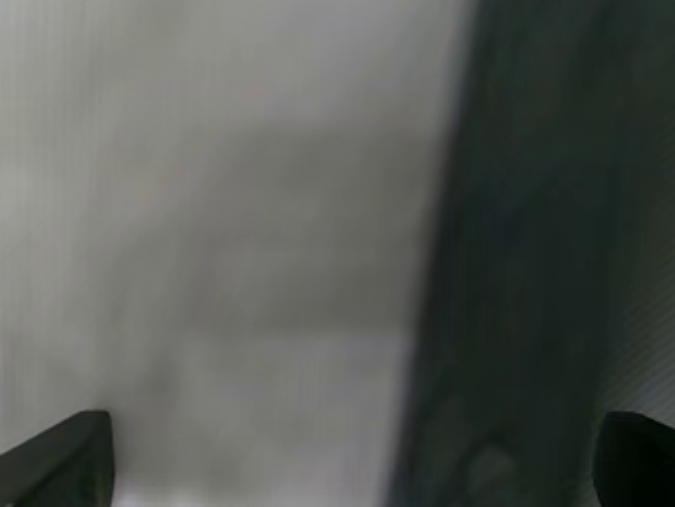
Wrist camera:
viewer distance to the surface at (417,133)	11 centimetres.
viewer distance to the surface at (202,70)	11 centimetres.
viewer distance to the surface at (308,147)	11 centimetres.
